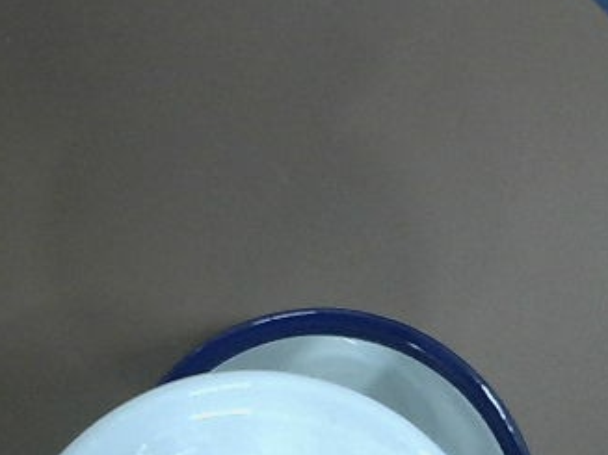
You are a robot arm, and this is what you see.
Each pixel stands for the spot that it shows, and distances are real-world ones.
From the spot at pixel (155, 307) to the spot at pixel (45, 153) it is 7 centimeters.
Looking through the camera, the spot at pixel (588, 2) is about 32 centimeters away.
Relative to the camera, the spot at pixel (45, 153) sits at a depth of 30 centimeters.
Relative to the camera, the spot at pixel (346, 273) sits at a depth of 31 centimeters.
The segment joining the spot at pixel (588, 2) and the spot at pixel (212, 181) has a length of 15 centimeters.
The distance between the lens and the spot at pixel (276, 132) is 31 centimeters.
The z-distance from the camera to the spot at pixel (155, 307) is 30 centimeters.
